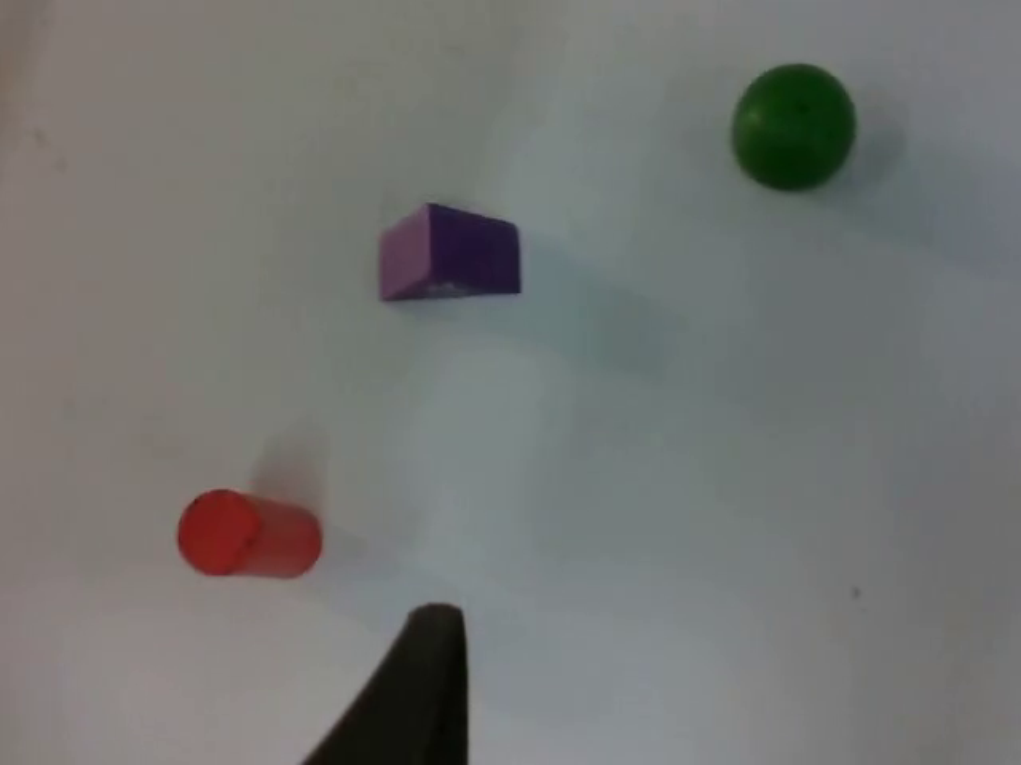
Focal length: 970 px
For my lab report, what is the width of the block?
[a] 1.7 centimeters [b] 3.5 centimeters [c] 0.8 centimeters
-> [b]
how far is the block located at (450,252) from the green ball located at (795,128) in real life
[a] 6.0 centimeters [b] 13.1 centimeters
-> [b]
